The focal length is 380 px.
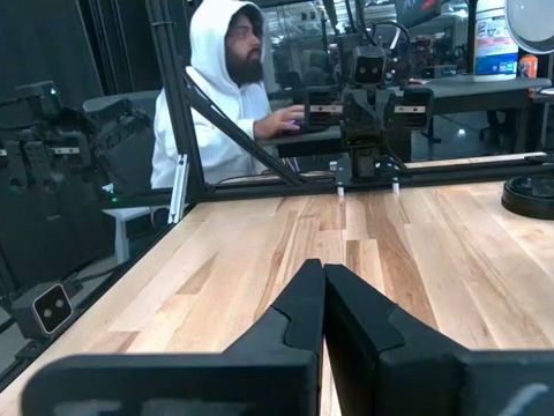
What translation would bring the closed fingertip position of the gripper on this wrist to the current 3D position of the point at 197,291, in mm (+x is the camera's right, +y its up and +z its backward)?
(-113, -86, -361)

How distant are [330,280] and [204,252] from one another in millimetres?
506

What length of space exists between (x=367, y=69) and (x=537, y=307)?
383 mm

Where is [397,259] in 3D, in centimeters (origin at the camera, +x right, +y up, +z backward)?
(15.6, -6.6, -47.3)

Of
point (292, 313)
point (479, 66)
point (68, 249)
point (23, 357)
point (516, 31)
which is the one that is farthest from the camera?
point (68, 249)

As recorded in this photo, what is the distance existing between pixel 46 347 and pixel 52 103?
17.72 inches

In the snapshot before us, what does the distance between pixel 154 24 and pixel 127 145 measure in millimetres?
257

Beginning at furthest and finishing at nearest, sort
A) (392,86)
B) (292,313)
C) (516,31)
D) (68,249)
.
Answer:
(68,249), (392,86), (516,31), (292,313)

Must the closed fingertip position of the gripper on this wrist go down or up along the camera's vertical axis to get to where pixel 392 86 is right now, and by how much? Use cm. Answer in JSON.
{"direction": "up", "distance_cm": 21.5}

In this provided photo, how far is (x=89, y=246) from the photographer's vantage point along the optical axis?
2.335 m

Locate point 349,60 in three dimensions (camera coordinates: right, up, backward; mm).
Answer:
(115, 233, -586)

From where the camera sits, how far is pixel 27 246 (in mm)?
2009

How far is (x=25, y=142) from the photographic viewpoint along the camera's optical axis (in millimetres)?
664

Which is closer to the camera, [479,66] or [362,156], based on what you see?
[362,156]

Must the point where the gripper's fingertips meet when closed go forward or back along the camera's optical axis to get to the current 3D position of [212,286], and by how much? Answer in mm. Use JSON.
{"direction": "forward", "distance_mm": 368}

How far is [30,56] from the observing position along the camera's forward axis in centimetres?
188.2

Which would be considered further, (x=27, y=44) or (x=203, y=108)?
(x=27, y=44)

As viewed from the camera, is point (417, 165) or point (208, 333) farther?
point (417, 165)

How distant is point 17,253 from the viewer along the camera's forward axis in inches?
77.72

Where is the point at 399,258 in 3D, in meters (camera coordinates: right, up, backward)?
(0.159, -0.065, -0.475)

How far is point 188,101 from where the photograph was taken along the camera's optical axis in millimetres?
731

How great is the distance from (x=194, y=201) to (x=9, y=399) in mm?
505

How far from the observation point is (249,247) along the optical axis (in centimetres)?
56.8

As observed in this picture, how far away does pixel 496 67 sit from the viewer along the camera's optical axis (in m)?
0.992

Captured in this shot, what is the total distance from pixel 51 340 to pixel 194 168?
0.443 metres

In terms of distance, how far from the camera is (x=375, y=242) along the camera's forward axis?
0.526m

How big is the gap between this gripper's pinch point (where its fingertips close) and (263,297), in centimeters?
34.1
